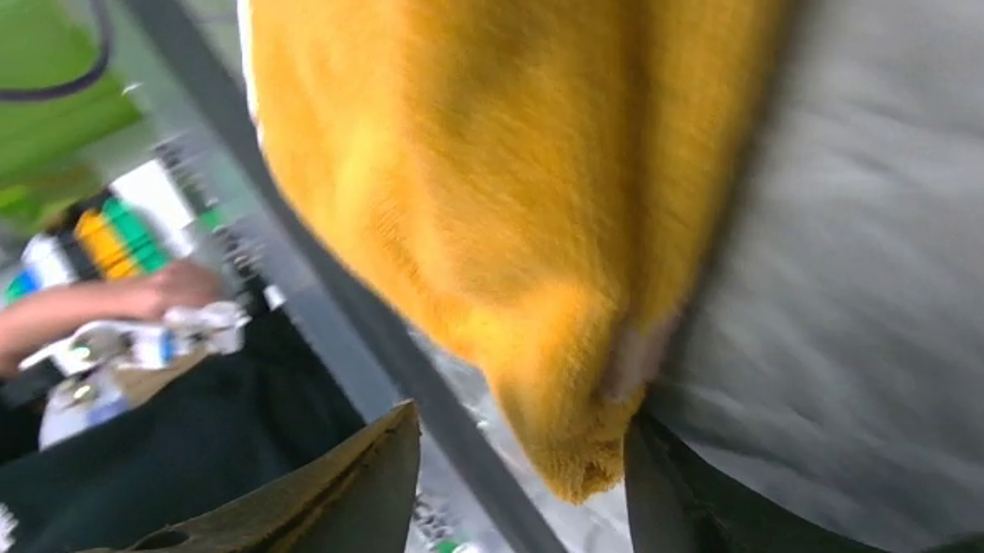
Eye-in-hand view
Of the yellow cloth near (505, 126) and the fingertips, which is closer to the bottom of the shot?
The fingertips
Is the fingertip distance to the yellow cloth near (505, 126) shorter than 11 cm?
Yes
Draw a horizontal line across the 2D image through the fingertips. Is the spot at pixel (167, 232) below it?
No
